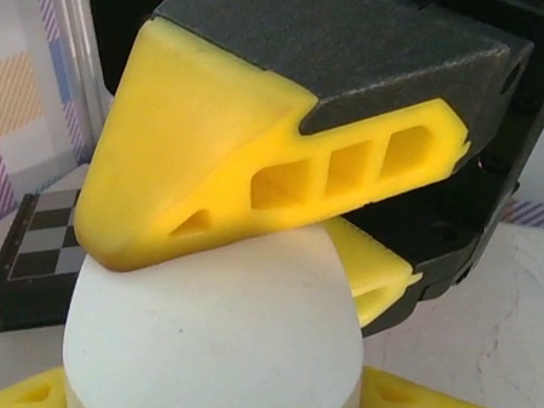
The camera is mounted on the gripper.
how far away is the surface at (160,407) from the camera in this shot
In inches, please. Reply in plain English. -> The camera is 2.4 in from the surface at (160,407).
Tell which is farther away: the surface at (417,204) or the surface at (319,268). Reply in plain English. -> The surface at (417,204) is further away.
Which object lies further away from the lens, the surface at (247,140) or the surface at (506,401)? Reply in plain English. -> It would be the surface at (506,401).
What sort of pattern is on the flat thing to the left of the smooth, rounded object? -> A checkered pattern
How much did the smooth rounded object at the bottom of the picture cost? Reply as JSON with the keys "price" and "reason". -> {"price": null, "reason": "The photo doesn't show what it cost, so I can't tell."}
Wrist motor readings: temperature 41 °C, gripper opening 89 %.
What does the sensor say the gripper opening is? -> 89 %
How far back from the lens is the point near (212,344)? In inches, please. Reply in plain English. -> Maybe 2.7 in.
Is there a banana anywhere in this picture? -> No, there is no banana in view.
